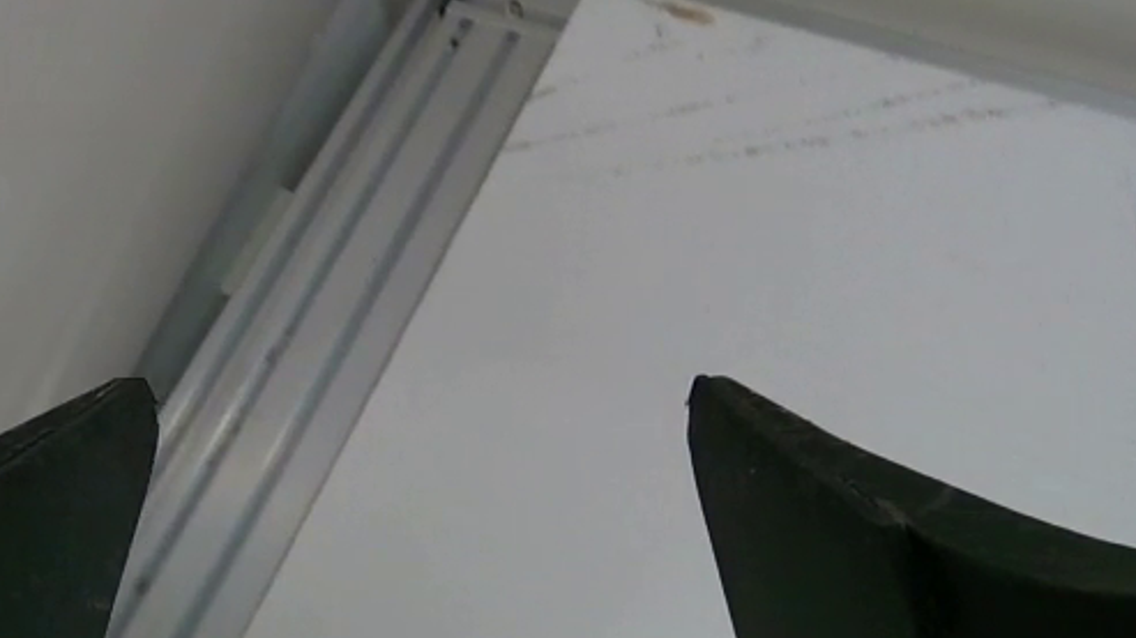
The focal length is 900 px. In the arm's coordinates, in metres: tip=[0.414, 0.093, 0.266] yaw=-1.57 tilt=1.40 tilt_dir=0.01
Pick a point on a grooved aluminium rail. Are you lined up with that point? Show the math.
Grooved aluminium rail: at (374, 286)
Spot straight below the gripper: (493, 634)
Gap right in the picture ≈ -0.056 m
Gap up in the picture ≈ 0.170 m
Picture right, in the arm's axes = (cos(yaw), sin(yaw)) = (cos(-1.57), sin(-1.57)) = (0.001, -1.000)
Picture up, in the arm's axes = (-sin(yaw), cos(yaw)) = (1.000, 0.001)
Move = gap right × picture right + gap up × picture up = -0.056 × (0.001, -1.000) + 0.170 × (1.000, 0.001) = (0.170, 0.056) m
Target = tip + move = (0.414, 0.093) + (0.170, 0.056) = (0.584, 0.149) m
Distance to move = √(0.170² + 0.056²) = 0.179 m
Lined up (within 0.02 m)? 0.179 ≥ 0.02, so no
